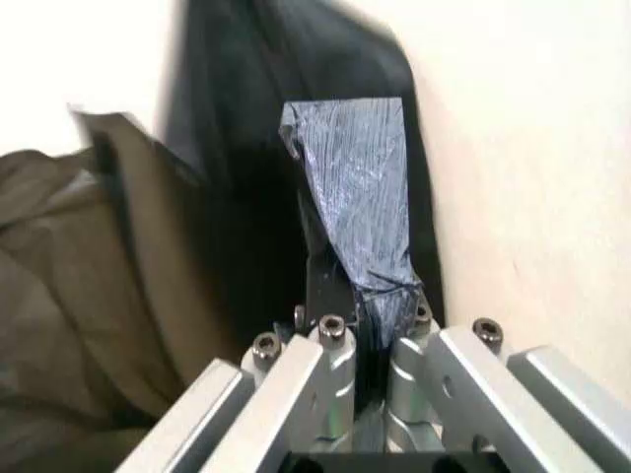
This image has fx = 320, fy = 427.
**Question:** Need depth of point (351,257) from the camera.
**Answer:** 10.7 cm

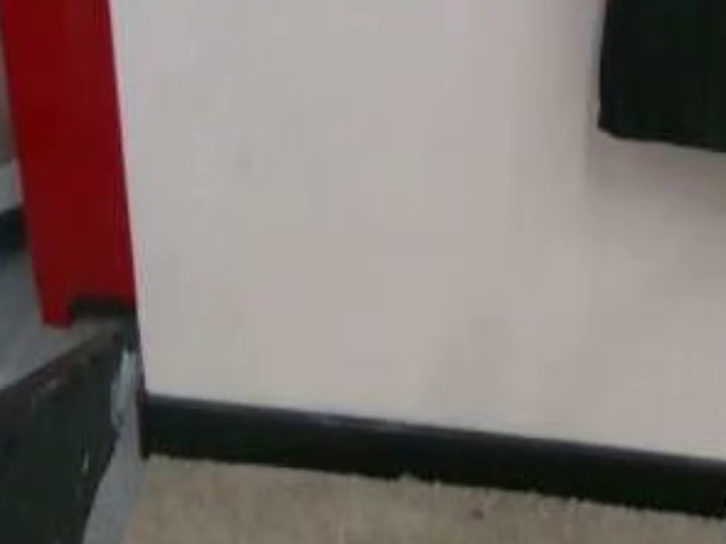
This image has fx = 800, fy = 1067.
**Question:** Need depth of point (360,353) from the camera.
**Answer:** 74.7 cm

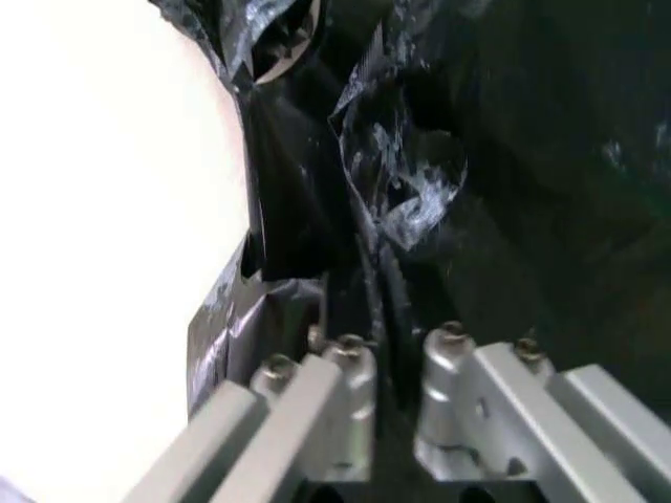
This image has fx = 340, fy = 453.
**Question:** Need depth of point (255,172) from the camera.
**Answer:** 12.5 cm

